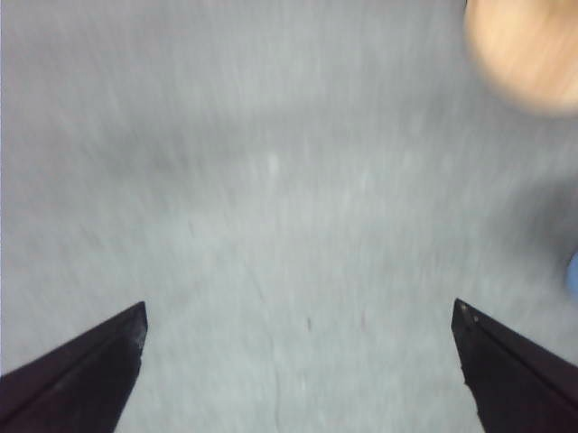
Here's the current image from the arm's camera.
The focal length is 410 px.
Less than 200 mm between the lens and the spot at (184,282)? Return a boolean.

False

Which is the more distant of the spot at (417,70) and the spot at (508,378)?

The spot at (417,70)

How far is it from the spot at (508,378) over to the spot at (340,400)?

265 mm

